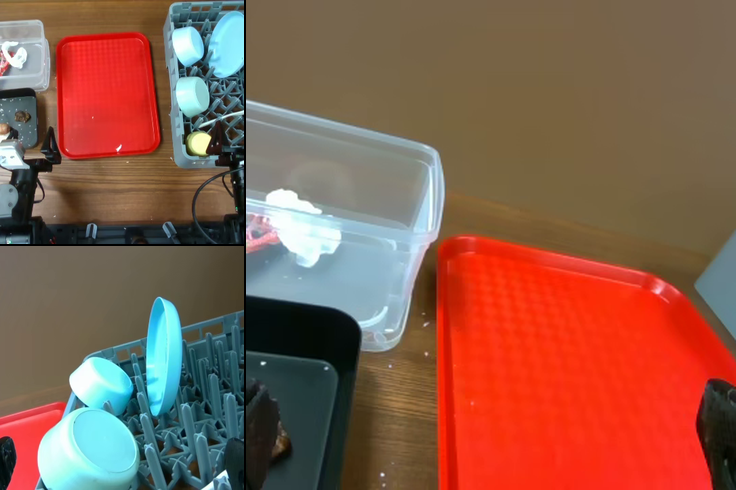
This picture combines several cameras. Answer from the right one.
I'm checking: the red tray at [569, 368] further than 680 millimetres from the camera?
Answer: no
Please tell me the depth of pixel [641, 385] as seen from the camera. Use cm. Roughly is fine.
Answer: about 38 centimetres
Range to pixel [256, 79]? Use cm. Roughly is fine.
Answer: about 53 centimetres
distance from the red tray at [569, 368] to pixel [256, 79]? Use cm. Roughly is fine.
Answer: about 49 centimetres
